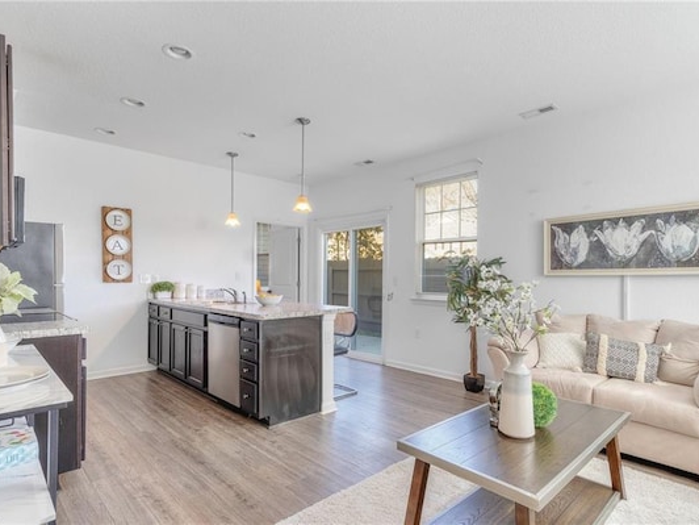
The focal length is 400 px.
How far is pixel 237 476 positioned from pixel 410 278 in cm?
320

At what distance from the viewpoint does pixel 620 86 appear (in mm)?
3043

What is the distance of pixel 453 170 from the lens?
4.64 meters

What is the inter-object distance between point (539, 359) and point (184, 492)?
2702 millimetres

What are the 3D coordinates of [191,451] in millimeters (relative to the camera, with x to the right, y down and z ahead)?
(-1093, 1315, 2832)

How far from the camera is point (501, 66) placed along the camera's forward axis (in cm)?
280

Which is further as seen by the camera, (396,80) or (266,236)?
(266,236)

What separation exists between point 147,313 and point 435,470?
417 cm

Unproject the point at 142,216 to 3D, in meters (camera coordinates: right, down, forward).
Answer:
(-2.58, -0.58, 5.14)

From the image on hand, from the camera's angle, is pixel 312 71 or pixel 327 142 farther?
pixel 327 142

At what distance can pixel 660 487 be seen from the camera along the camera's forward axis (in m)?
2.20

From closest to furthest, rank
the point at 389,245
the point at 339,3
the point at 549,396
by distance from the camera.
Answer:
the point at 549,396 < the point at 339,3 < the point at 389,245

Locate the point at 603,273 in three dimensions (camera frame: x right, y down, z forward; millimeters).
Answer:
(2283, 94, 3438)

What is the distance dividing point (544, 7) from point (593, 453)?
7.57ft

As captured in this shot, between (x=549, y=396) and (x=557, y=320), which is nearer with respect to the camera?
(x=549, y=396)

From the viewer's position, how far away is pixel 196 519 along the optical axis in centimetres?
207

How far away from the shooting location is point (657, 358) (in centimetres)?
275

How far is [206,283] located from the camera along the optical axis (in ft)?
18.5

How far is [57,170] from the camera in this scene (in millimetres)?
4593

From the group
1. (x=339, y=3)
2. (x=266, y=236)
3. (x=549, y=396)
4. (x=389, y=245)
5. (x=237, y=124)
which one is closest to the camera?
(x=549, y=396)

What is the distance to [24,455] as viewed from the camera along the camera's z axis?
1298 mm

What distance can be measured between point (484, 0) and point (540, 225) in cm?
238

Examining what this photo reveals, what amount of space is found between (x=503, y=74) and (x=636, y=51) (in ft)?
2.77
